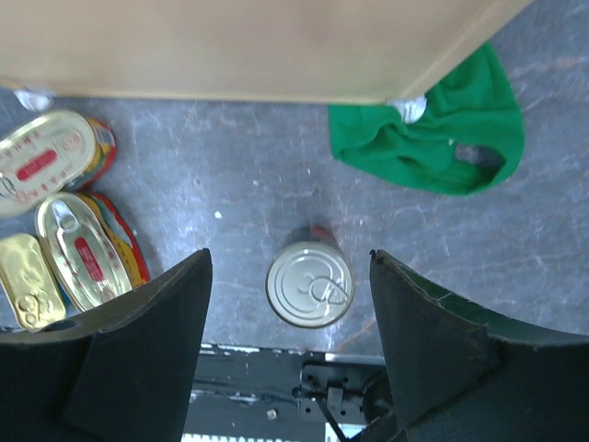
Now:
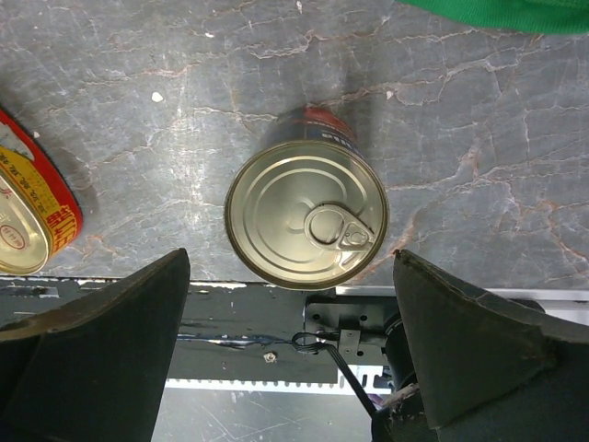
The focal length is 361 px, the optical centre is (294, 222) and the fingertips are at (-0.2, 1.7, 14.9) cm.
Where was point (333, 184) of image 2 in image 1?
[325, 267]
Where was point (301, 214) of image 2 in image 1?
[307, 282]
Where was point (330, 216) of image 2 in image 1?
[323, 285]
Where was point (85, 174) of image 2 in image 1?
[159, 260]
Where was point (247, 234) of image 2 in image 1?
[276, 293]
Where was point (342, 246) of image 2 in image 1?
[329, 302]
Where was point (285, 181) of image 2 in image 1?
[300, 264]
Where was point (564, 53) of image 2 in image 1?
[461, 205]
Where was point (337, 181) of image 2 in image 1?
[327, 265]
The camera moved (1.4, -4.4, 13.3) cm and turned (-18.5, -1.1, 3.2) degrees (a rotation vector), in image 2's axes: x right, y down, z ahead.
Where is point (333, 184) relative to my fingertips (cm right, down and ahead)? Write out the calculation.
Match in image 1: (325, 267)
Lens distortion: small
With the camera's turn undone = (325, 267) rotated by (18.5, 1.1, -3.2) degrees = (332, 147)
Parallax in y = 147 - 184 = -37 px
Pixels from centre = 147 - 222 = -75 px
Depth = (focal length * move down - pixels from centre * move ahead) / parallax = (361 * (-4.4) - (-75) * 13.3) / (-37) = (-1588.4 - (-997.5)) / (-37) = -590.9 / (-37) = 16.0 cm
Right of the camera = (x - centre x) * depth / focal length = (333 - 294) * 16.0 / 361 = 1.7 cm
Down from the camera = (y - centre y) * depth / focal length = (184 - 222) * 16.0 / 361 = -1.7 cm
From the fingertips = (right, down, depth) - fingertips = (1.7, -1.7, 16.0) - (-0.2, 1.7, 14.9) = (1.9, -3.4, 1.1) cm
Would closing now pinch that exact spot? no
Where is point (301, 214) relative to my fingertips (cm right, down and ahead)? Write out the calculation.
Match in image 1: (307, 282)
Lens distortion: small
With the camera's turn undone = (307, 282) rotated by (18.5, 1.1, -3.2) degrees = (314, 163)
Parallax in y = 163 - 214 = -51 px
Pixels from centre = 163 - 222 = -59 px
Depth = (focal length * move down - pixels from centre * move ahead) / parallax = (361 * (-4.4) - (-59) * 13.3) / (-51) = (-1588.4 - (-784.7)) / (-51) = -803.7 / (-51) = 15.8 cm
Right of the camera = (x - centre x) * depth / focal length = (301 - 294) * 15.8 / 361 = 0.3 cm
Down from the camera = (y - centre y) * depth / focal length = (214 - 222) * 15.8 / 361 = -0.4 cm
From the fingertips = (right, down, depth) - fingertips = (0.3, -0.4, 15.8) - (-0.2, 1.7, 14.9) = (0.5, -2.1, 0.9) cm
Would closing now pinch that exact spot? no
